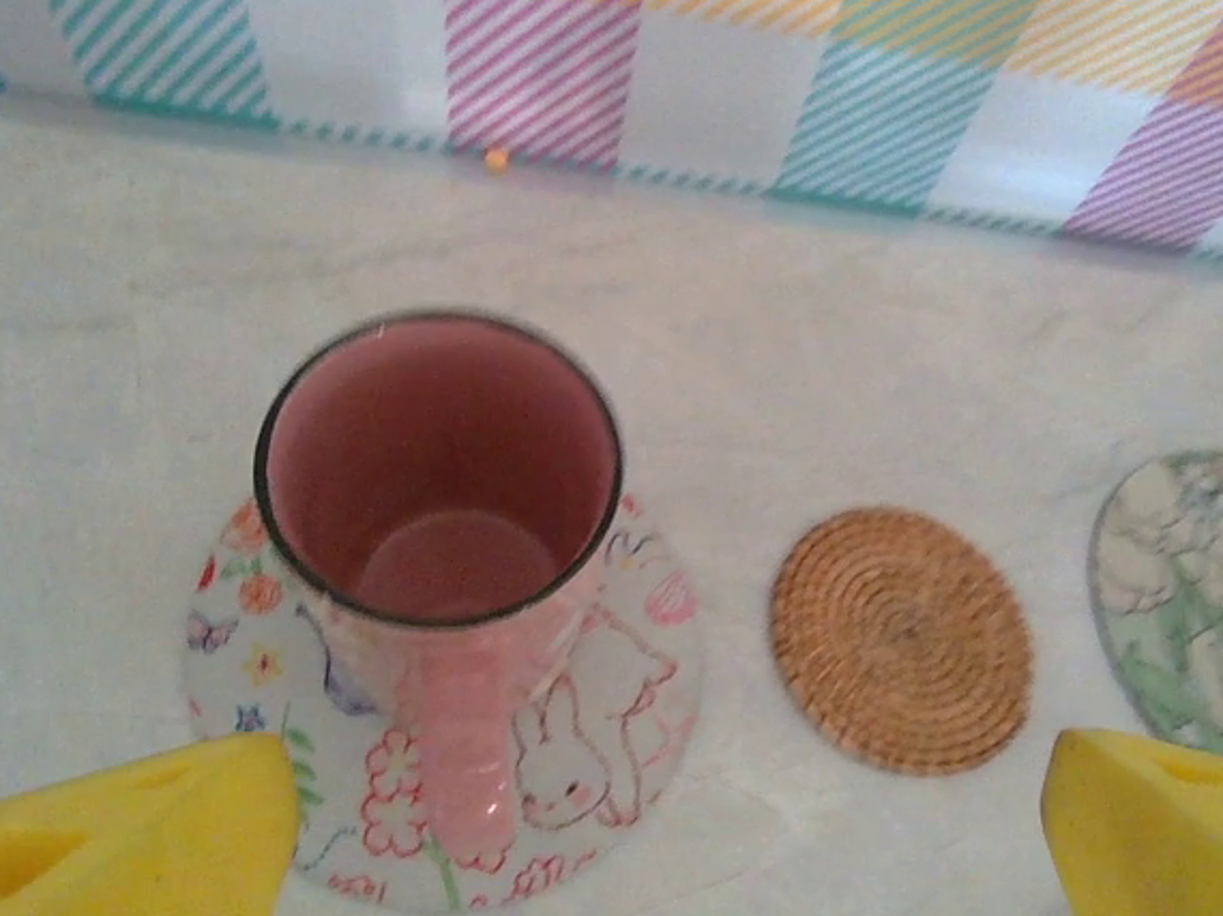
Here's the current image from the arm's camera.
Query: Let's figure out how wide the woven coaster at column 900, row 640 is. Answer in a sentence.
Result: The span of the woven coaster at column 900, row 640 from edge to edge is 108mm.
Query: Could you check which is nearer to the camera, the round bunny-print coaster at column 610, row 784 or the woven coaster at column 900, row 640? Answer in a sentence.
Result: The nearer to the camera, of the round bunny-print coaster at column 610, row 784 and the woven coaster at column 900, row 640, is the round bunny-print coaster.
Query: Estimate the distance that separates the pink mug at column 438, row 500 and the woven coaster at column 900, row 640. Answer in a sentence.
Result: A string stretched from the pink mug to the woven coaster at column 900, row 640 would measure 182mm.
